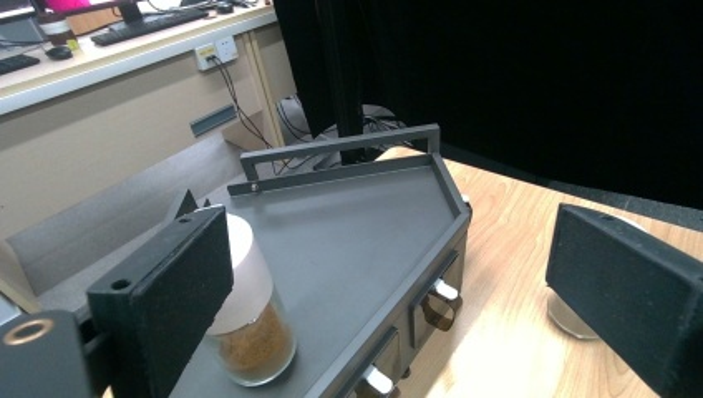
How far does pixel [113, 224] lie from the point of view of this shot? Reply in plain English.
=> Relative to the camera, pixel [113, 224] sits at a depth of 75.9 inches.
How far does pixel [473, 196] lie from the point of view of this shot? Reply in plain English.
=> Relative to the camera, pixel [473, 196] sits at a depth of 22.9 inches.
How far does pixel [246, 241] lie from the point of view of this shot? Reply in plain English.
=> Relative to the camera, pixel [246, 241] sits at a depth of 8.4 inches.
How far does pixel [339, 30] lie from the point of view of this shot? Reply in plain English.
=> Relative to the camera, pixel [339, 30] sits at a depth of 51.4 inches.
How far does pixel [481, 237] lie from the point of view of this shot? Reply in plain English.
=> Relative to the camera, pixel [481, 237] sits at a depth of 20.0 inches.
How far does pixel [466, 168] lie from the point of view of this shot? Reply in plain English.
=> Relative to the camera, pixel [466, 168] sits at a depth of 25.4 inches.
